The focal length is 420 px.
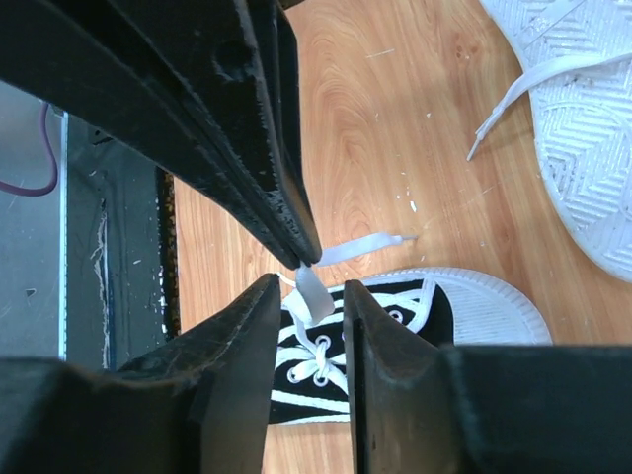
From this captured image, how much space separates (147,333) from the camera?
14.81 inches

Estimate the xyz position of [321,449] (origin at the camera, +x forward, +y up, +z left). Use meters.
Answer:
(0.294, -0.148, -0.004)

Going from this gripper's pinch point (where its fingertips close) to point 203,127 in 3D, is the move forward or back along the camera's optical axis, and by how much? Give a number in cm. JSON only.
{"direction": "back", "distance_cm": 5.2}

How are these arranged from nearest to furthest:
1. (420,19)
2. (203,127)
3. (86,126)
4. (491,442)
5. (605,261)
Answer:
(491,442) < (203,127) < (605,261) < (420,19) < (86,126)

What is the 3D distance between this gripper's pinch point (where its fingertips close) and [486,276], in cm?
14.3

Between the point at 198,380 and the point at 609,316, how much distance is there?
261 mm

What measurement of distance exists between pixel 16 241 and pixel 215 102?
49.3cm

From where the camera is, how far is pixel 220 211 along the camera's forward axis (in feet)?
1.219

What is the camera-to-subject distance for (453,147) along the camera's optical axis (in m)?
0.300

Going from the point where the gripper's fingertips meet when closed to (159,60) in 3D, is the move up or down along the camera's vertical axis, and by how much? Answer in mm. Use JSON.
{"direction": "up", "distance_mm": 51}

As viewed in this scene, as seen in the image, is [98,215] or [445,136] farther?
[98,215]

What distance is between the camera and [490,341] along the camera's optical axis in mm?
227

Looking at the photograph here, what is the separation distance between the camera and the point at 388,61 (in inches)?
13.19

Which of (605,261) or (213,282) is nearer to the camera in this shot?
(605,261)

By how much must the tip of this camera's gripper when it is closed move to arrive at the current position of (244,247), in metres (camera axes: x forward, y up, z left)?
(0.204, 0.009, 0.057)

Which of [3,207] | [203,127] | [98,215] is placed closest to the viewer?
[203,127]

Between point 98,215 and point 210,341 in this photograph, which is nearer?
point 210,341

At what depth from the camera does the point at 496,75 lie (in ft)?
0.975

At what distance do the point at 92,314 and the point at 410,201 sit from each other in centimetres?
31.2

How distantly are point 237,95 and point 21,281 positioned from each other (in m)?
0.477

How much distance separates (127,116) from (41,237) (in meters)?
0.448

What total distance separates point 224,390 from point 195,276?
1.014ft

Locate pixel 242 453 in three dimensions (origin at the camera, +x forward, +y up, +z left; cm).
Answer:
(8.5, -4.3, 1.5)

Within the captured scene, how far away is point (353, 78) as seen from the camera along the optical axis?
1.134ft

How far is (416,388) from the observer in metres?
0.040

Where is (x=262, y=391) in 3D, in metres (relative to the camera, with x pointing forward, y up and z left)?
(0.108, -0.039, 0.014)

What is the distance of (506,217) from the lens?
276mm
